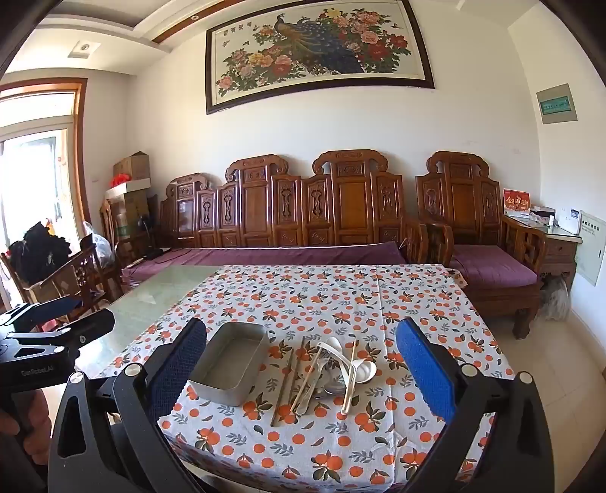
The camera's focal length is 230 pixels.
| the spot at pixel x=386, y=362 z distance from camera | 17.4 inches |
| which farther the spot at pixel x=407, y=209 vs the spot at pixel x=240, y=343 | the spot at pixel x=407, y=209 |
| the spot at pixel x=269, y=433 camera range | 12.2 inches |
| range to the spot at pixel x=227, y=316 | 26.4 inches |
| the spot at pixel x=467, y=248 z-depth | 48.5 inches |
| measured depth of the spot at pixel x=252, y=332 | 21.5 inches |
| estimated 3D distance, the spot at pixel x=386, y=362 to the spot at pixel x=269, y=433 | 11.0 inches |
